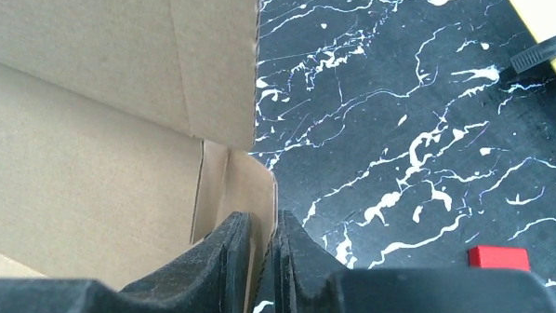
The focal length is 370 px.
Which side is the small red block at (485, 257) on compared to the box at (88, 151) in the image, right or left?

right

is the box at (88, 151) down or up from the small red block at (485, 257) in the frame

up

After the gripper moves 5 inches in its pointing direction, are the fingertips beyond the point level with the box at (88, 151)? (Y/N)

Y

